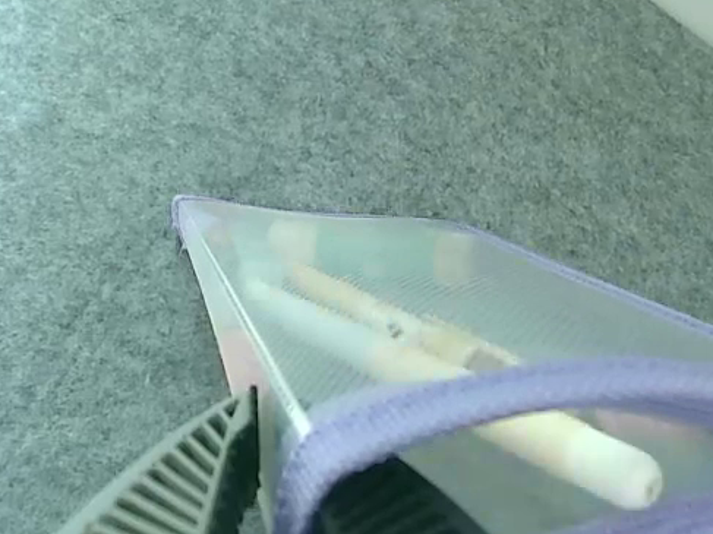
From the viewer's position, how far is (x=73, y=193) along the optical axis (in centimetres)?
27.4

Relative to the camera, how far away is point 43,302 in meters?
0.257

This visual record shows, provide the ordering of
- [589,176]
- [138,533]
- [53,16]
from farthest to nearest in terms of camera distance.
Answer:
1. [589,176]
2. [53,16]
3. [138,533]

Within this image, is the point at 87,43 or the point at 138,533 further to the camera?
the point at 87,43

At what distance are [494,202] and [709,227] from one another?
0.467 feet

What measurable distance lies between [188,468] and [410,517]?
3.7 cm

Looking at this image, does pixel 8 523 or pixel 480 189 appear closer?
pixel 8 523

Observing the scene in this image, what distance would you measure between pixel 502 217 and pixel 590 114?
95 millimetres

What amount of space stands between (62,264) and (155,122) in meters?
0.078

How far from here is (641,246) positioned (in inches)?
14.90

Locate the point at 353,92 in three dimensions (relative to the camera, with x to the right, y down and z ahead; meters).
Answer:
(-0.002, -0.088, 0.341)

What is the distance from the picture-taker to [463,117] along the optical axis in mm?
361

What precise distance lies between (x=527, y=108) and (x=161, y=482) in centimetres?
32.6

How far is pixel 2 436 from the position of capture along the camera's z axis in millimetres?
237

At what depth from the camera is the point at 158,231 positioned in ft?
0.927

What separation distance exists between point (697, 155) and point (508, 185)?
0.453ft

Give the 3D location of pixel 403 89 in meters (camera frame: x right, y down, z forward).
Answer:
(0.024, -0.092, 0.352)

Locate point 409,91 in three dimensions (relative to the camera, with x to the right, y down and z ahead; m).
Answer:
(0.027, -0.091, 0.353)

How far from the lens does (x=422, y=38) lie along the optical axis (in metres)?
0.367

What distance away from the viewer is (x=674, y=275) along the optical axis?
381mm

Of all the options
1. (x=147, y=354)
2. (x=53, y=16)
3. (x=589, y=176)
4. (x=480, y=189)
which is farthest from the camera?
(x=589, y=176)

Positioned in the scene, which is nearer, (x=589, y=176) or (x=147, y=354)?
(x=147, y=354)

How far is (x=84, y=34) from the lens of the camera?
0.297m
